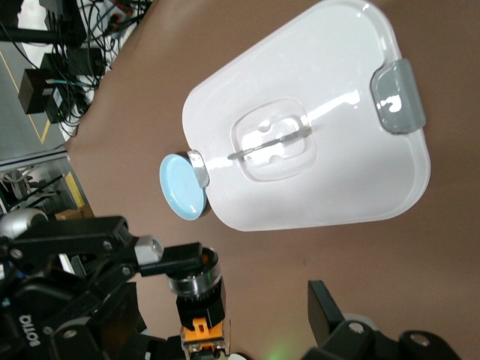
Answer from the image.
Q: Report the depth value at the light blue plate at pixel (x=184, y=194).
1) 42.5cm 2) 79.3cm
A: 2)
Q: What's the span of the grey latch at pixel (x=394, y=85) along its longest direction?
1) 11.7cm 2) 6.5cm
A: 2)
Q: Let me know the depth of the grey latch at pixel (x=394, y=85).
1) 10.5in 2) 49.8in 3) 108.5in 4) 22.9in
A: 1)
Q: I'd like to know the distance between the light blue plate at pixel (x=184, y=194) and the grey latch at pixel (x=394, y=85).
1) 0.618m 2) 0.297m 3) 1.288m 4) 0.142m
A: 1)
